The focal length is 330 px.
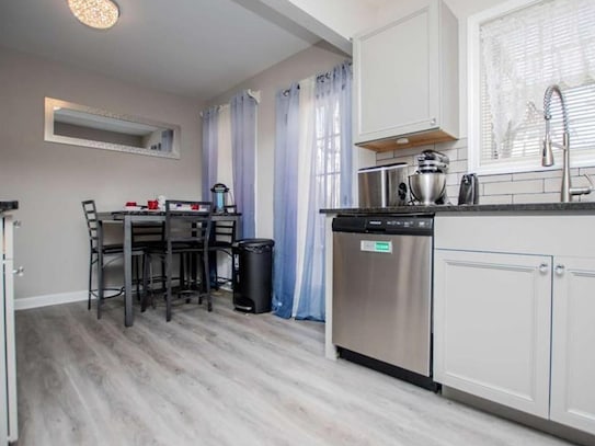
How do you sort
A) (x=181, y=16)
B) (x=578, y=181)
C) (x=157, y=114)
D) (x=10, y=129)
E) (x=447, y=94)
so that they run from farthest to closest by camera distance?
(x=157, y=114)
(x=10, y=129)
(x=181, y=16)
(x=447, y=94)
(x=578, y=181)

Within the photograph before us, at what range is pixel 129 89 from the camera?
3.86m

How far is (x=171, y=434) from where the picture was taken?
1.30 meters

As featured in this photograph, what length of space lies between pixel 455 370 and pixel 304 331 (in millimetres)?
1260

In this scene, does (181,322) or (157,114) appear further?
(157,114)

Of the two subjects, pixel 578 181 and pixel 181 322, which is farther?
pixel 181 322

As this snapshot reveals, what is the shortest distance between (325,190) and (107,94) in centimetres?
273

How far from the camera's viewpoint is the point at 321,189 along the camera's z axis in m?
2.80

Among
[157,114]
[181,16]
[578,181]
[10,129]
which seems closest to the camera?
[578,181]

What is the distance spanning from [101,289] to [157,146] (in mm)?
1882

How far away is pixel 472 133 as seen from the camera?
1.92 meters

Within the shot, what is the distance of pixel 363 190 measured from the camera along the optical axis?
2.20m

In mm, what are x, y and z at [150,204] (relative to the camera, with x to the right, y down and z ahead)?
(-1474, -188, 3420)

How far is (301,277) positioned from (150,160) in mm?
2414

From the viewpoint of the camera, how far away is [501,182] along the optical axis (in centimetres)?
181

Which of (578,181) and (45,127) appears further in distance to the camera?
(45,127)

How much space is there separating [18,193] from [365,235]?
11.0 ft

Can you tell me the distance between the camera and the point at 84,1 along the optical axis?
2.32 m

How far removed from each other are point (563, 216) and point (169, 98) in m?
4.23

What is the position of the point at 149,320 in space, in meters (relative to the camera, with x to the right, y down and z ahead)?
(-1.21, 0.80, 2.78)

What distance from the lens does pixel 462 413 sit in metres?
1.37

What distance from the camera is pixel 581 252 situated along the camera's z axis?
1112 millimetres

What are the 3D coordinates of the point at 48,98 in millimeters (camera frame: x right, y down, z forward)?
(-2426, -1224, 3378)
